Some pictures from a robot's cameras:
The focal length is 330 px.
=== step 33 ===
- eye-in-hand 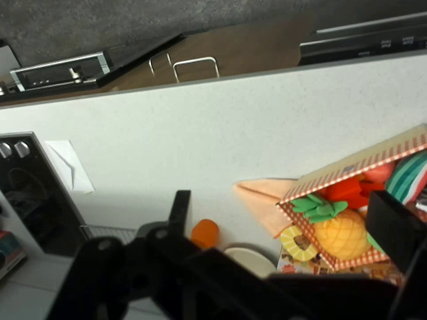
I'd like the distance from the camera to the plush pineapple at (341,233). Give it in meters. 0.552m
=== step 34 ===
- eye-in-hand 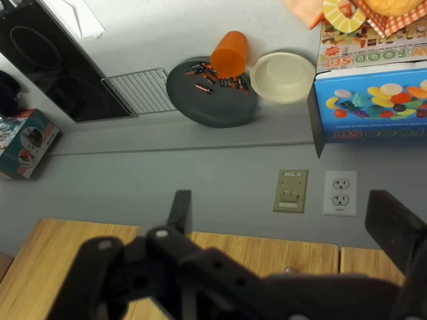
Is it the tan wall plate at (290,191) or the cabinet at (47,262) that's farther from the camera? the tan wall plate
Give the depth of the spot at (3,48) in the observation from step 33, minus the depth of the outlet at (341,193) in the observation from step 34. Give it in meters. 1.196m
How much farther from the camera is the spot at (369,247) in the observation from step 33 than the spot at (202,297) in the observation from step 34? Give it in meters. 0.474m
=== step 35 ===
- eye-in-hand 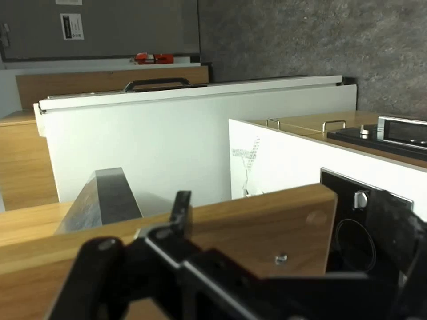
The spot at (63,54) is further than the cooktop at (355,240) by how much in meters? 3.026m
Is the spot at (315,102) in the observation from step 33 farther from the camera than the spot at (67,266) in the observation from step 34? yes
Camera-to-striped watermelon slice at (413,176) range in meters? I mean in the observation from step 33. 0.490m
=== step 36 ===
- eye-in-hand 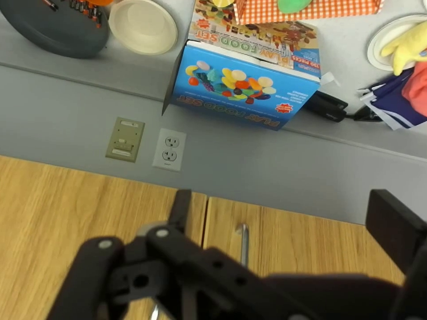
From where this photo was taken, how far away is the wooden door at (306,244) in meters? 0.388m
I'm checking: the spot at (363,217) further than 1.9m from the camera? no
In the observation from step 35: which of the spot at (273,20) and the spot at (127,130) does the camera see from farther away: the spot at (273,20)
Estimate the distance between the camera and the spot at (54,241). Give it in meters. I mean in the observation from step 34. 0.488m
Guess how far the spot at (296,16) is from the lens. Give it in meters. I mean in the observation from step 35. 2.412m
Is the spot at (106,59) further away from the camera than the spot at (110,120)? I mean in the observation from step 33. yes
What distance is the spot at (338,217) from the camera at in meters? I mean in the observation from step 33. 0.554m
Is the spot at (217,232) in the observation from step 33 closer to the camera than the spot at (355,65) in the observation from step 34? no
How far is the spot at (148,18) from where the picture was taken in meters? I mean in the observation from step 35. 4.068m
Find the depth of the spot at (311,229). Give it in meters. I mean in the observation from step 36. 0.397m
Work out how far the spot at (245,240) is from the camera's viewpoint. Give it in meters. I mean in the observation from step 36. 0.371m
